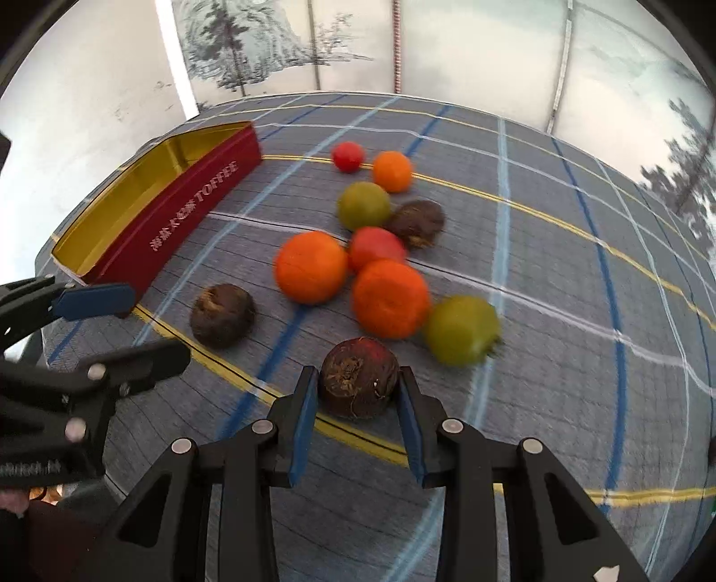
Am I right that the checked tablecloth at column 559, row 278 is closer to the camera than the dark brown fruit at column 359, row 378, or not? Reply YES or NO.
Answer:
NO
10 cm: is the red tin at column 188, row 215 farther than that from the camera? Reply YES or NO.
Answer:
YES
If you measured from the camera, would point column 542, row 423 or point column 292, row 171 be closer? Tell me briefly.
Answer:
That would be point column 542, row 423.
i need the depth for point column 228, row 247
(Unit: centimeters) Tell me briefly.
Answer:
Its depth is about 18.8 cm.
Camera distance of point column 557, row 369 in centimeters? Tell me briefly.
Answer:
About 12.3 cm from the camera.
What's the length of the vector from point column 542, row 423 to the red tin at column 188, row 215 in centimeters? Tell me briefly.
Answer:
I get 29.0 cm.
Does point column 279, row 162 lie farther from the camera than point column 456, row 324? Reply YES or NO.
Answer:
YES
